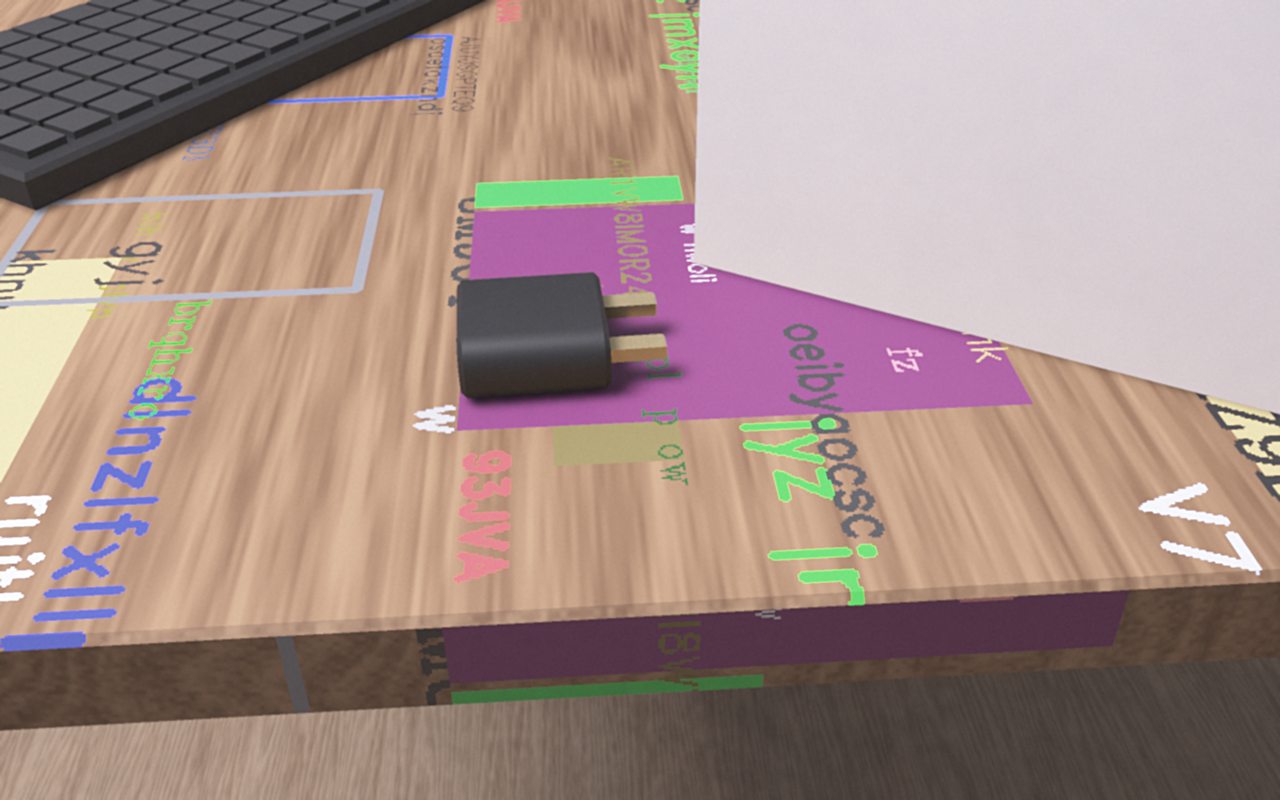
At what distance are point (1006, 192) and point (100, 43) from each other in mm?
374

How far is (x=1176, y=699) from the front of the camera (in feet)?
3.884

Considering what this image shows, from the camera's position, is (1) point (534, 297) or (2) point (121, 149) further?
(2) point (121, 149)

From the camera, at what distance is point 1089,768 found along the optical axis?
112.0cm

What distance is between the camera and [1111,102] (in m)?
0.306

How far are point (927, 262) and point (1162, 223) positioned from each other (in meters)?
0.064

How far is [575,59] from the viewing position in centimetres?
53.7

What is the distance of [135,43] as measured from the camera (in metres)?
0.508

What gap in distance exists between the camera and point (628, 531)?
0.960 feet

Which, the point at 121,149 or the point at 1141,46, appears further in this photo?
the point at 121,149

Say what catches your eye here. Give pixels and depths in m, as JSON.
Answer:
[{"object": "charger", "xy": [545, 334], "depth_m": 0.328}]

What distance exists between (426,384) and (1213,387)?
0.693 ft

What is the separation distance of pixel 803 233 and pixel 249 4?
0.308 metres

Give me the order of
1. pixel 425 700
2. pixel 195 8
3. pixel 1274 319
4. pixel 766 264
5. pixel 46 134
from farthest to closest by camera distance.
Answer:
pixel 195 8
pixel 46 134
pixel 766 264
pixel 1274 319
pixel 425 700

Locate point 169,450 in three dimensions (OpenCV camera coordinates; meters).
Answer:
(-0.120, 0.013, 0.318)

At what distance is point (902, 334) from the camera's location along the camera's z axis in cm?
36.0

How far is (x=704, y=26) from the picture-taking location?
1.142ft

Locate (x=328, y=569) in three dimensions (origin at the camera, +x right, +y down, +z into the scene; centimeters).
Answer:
(-7.1, 3.8, 28.3)
